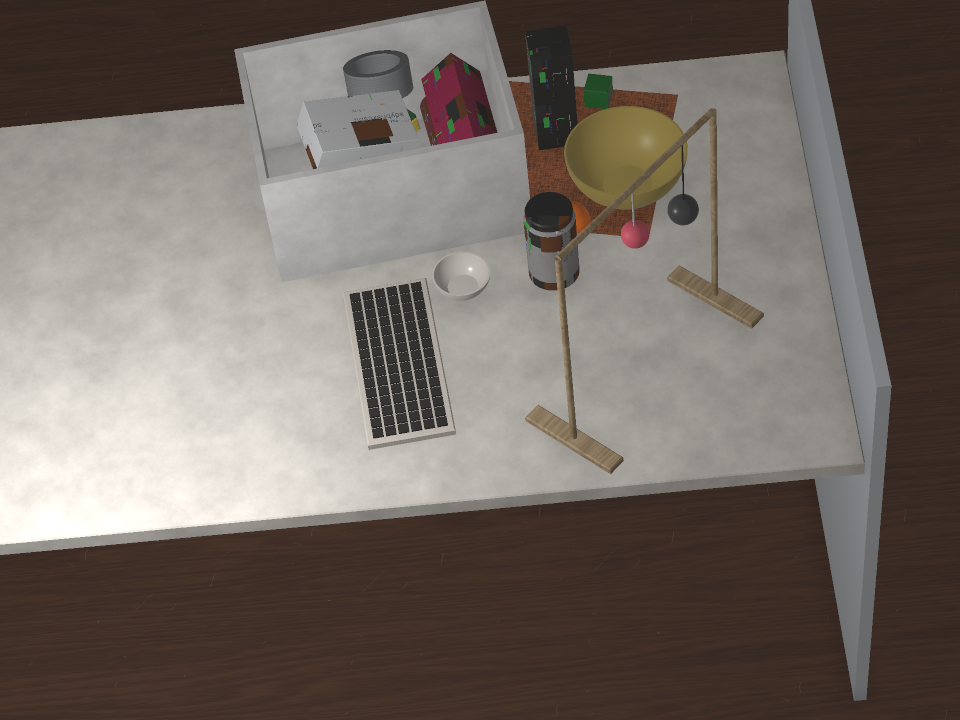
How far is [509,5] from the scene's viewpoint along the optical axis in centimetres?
505.5

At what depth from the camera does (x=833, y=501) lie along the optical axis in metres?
3.98

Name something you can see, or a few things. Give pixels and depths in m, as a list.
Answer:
- ball (683,209): 3.420 m
- box (355,128): 3.633 m

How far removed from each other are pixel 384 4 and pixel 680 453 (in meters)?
1.88

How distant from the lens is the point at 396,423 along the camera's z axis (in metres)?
3.56

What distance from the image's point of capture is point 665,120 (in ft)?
12.52

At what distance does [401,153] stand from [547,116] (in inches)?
12.91

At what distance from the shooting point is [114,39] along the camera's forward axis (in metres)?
5.09

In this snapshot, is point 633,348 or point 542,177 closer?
point 633,348

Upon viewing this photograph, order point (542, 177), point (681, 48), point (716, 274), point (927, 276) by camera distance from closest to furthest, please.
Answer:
point (716, 274)
point (542, 177)
point (927, 276)
point (681, 48)

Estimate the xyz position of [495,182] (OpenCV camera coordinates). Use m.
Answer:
(0.024, -0.270, 3.690)

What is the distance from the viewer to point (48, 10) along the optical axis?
5163 millimetres

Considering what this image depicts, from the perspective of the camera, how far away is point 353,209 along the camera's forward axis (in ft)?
12.06

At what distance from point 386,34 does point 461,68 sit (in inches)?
5.08

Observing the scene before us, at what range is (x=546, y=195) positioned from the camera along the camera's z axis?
3.64 meters

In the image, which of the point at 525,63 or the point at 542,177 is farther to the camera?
the point at 525,63

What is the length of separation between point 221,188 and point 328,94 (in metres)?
0.23

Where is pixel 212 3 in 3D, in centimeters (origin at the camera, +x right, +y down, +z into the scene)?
(-56.5, -75.4, 513.4)
